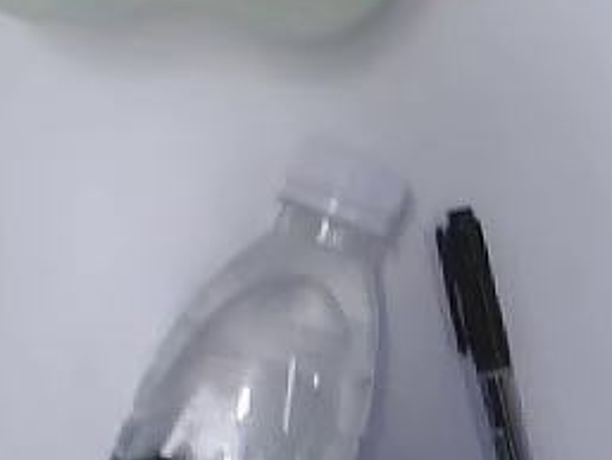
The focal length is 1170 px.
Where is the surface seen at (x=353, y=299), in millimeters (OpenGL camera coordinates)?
(12, -18, -302)

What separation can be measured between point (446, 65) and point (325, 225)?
0.237 feet

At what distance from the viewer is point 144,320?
341 mm

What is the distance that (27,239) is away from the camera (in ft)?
1.121

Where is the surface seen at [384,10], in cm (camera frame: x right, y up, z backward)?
(2.3, 6.4, -33.9)

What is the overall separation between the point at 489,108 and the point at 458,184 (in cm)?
2.4

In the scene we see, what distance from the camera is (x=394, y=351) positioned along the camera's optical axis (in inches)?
13.42

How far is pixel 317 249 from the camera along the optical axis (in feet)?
0.977

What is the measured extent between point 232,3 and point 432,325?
10.7 cm

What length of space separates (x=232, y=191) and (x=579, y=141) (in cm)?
10.3

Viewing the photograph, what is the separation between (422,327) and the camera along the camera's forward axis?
341 millimetres

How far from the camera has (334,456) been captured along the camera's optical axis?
0.304 metres

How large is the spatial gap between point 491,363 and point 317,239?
0.229 ft

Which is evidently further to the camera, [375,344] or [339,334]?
[375,344]

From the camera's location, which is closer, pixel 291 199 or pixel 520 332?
pixel 291 199

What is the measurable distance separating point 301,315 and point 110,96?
0.093 metres

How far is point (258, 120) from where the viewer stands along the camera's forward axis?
340mm

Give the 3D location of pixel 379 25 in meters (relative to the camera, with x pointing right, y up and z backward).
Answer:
(0.021, 0.059, -0.339)

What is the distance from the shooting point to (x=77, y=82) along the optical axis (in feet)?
1.118

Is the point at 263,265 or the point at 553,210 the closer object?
the point at 263,265

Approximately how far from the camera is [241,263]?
0.308 metres
